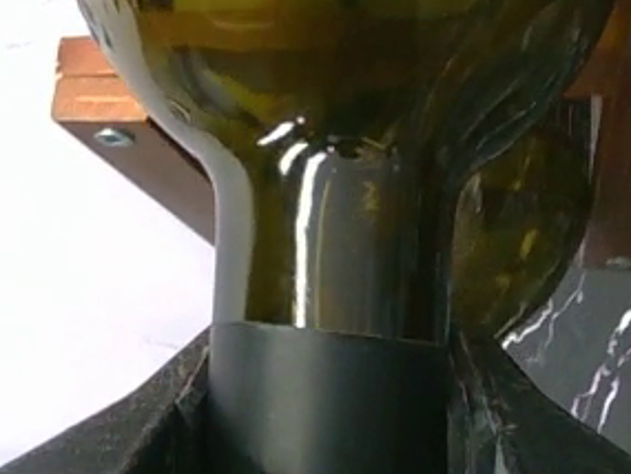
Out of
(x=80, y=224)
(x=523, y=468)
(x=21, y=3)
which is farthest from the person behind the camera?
(x=80, y=224)

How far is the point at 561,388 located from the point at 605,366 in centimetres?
2.6

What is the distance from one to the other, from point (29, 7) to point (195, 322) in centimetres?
21.9

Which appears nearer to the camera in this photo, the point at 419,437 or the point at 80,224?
the point at 419,437

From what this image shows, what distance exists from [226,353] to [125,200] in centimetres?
41.3

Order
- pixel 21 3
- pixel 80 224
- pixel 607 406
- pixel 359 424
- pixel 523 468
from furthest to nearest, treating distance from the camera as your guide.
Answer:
pixel 80 224 > pixel 21 3 > pixel 607 406 > pixel 359 424 > pixel 523 468

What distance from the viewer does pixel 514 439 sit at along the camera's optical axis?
9.1 centimetres

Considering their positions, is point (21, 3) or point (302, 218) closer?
point (302, 218)

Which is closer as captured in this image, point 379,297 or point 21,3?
point 379,297

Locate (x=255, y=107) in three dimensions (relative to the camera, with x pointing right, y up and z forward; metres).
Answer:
(-0.007, 0.015, 0.110)

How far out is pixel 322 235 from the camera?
0.356ft

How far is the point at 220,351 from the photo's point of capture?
0.364 ft

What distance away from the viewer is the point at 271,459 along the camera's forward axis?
10.3 cm

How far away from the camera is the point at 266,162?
112 millimetres

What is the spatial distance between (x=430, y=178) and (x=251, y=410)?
0.110 ft

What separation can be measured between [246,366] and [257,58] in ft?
0.111

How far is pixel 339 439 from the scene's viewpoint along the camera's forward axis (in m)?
0.103

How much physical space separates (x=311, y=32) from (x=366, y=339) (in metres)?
0.034

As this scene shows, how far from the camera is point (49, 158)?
1.585 feet

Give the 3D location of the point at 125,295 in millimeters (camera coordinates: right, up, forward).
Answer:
(-106, -33, 552)

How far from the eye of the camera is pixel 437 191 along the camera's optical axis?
0.113 meters

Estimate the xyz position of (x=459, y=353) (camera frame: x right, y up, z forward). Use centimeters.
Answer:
(1.8, -1.5, 12.1)

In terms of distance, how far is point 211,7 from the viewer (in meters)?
0.106
